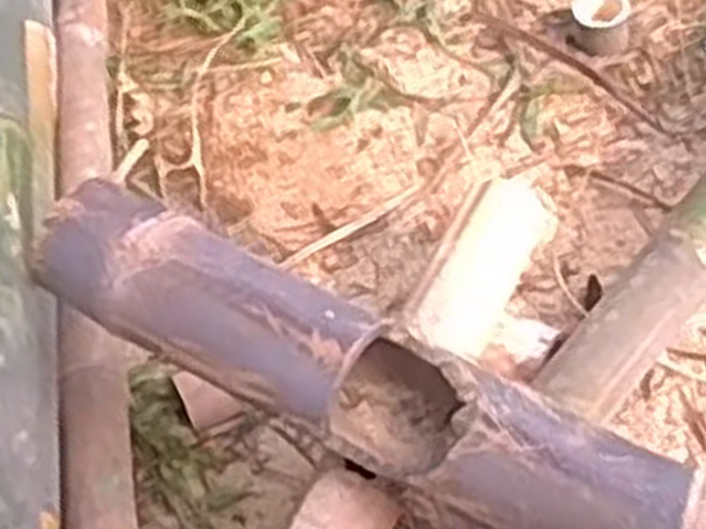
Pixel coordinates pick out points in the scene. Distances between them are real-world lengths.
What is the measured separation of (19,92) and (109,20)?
12.49 inches

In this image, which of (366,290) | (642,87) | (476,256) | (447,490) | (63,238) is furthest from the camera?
(642,87)

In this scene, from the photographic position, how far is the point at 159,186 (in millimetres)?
1198

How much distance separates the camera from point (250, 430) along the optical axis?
0.984 metres

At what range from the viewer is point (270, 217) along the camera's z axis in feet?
3.803

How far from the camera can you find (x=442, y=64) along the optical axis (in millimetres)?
1260

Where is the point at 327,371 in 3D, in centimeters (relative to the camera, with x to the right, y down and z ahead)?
(-1.7, 7.2, 79.5)

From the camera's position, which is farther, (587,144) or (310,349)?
(587,144)

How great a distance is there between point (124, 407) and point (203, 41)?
509mm

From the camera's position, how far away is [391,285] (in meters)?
1.081

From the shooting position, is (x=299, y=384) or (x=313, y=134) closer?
(x=299, y=384)

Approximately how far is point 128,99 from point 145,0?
15.3 cm

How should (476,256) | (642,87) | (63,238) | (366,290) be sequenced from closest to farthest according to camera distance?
(63,238), (476,256), (366,290), (642,87)

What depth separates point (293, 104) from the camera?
4.124ft

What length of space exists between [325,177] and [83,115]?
23.7 centimetres

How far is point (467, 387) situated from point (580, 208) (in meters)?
0.374

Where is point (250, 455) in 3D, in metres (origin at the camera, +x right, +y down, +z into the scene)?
(-0.083, 0.156, 0.973)

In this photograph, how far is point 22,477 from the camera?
0.752m

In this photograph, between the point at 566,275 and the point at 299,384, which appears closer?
the point at 299,384

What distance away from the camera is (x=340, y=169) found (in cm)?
118.7

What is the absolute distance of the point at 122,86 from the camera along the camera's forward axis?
4.261 ft

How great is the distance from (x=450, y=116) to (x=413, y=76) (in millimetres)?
74

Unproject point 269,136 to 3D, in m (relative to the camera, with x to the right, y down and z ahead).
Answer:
(-0.085, -0.132, 1.235)
